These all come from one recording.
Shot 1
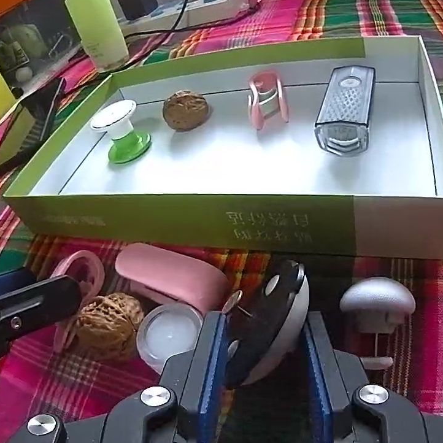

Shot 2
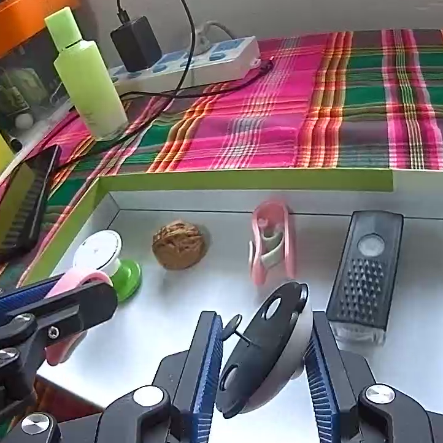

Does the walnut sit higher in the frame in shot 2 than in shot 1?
no
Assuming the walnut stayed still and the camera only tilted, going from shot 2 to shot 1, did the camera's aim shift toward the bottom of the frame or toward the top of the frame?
toward the bottom of the frame
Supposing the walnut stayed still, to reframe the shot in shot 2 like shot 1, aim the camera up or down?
down
